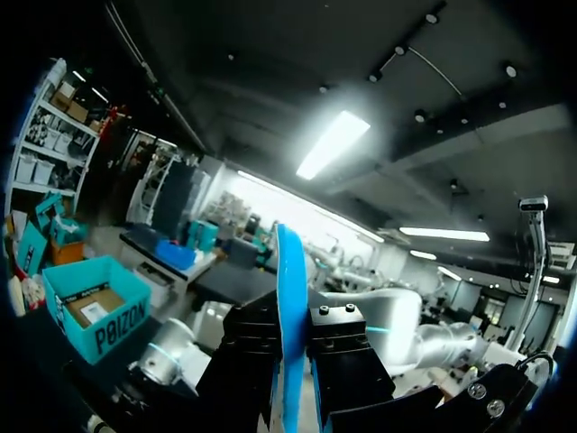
How far does the camera sit from point (x=393, y=349)?
Options: 0.10 metres | 0.26 metres | 0.16 metres
Answer: 0.26 metres
Is point (x=374, y=123) nearer to the camera than point (x=340, y=198), or the other way round?
Options: point (x=374, y=123) | point (x=340, y=198)
Answer: point (x=374, y=123)
Point (x=327, y=143) and point (x=232, y=295): which is further from the camera?
Options: point (x=232, y=295) | point (x=327, y=143)
Answer: point (x=327, y=143)
From the camera, how far is point (x=165, y=346)?
Options: 0.12 metres | 0.52 metres | 0.32 metres | 0.19 metres
Answer: 0.32 metres
How distant is point (x=340, y=198) from point (x=370, y=137)?
Options: 1.41 metres | 2.75 metres
Answer: 2.75 metres
